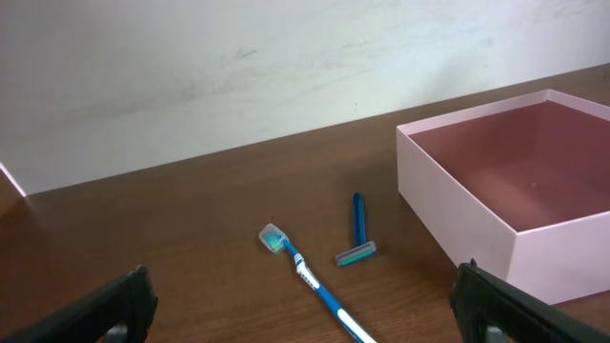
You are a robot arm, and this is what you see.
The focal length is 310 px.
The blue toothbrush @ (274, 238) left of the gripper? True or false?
true
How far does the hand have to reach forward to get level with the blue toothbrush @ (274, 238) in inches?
approximately 8.4 in
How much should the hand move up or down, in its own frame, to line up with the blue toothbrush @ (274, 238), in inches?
down by 6.0 in
